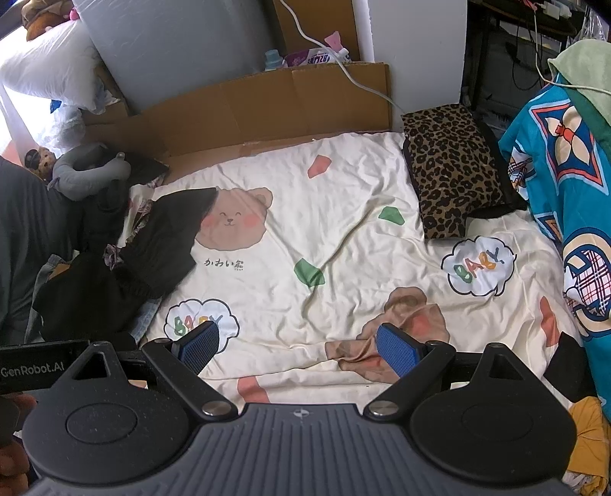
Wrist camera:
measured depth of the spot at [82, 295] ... 492 mm
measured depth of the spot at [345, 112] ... 676 mm
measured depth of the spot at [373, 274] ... 518 mm
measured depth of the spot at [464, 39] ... 432 mm
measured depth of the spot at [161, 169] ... 837 mm
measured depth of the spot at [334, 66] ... 558 mm
